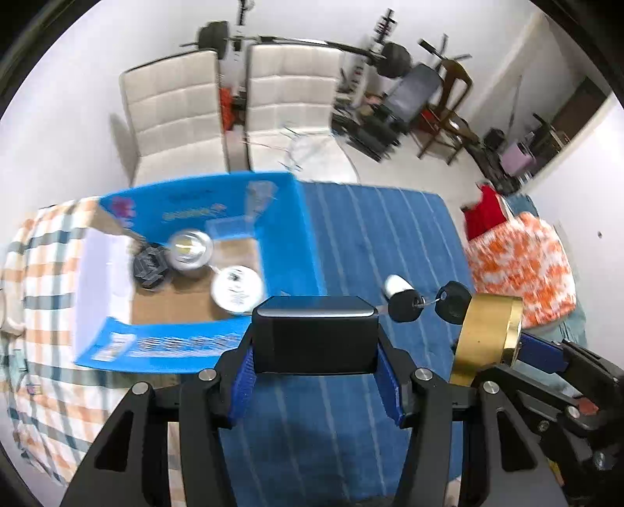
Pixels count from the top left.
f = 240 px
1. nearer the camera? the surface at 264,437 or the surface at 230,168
the surface at 264,437
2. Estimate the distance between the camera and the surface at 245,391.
about 0.081 m
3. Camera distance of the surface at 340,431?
about 0.303 m
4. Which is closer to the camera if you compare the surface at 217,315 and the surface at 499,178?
the surface at 217,315
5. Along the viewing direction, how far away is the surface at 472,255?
about 0.768 m
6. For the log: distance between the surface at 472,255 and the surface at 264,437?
about 0.884 m
